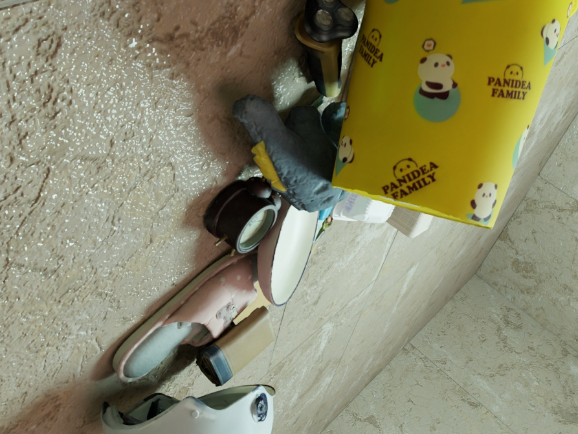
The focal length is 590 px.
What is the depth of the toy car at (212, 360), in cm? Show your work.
Edges: (203, 346), (222, 385)
Actual size across the line of sight ~ 7.0 cm
Size in the image = sqrt((222 - 203)**2 + (385 - 346)**2) = 43 px
Distance from the camera = focal length * actual size / size in the image = 590 * 7.0 / 43 = 96.0 cm
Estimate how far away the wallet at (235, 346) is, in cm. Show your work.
Edges: (201, 372), (270, 321)
Actual size across the line of sight ~ 12.8 cm
Size in the image = sqrt((270 - 201)**2 + (372 - 321)**2) = 86 px
Distance from the camera = focal length * actual size / size in the image = 590 * 12.8 / 86 = 87.8 cm
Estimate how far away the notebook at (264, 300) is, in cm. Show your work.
Edges: (315, 239), (234, 323)
Actual size across the line of sight ~ 20.3 cm
Size in the image = sqrt((315 - 234)**2 + (323 - 239)**2) = 117 px
Distance from the camera = focal length * actual size / size in the image = 590 * 20.3 / 117 = 102.4 cm
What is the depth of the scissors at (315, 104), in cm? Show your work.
Edges: (320, 96), (258, 165)
Actual size across the line of sight ~ 11.9 cm
Size in the image = sqrt((320 - 258)**2 + (165 - 96)**2) = 93 px
Distance from the camera = focal length * actual size / size in the image = 590 * 11.9 / 93 = 75.5 cm
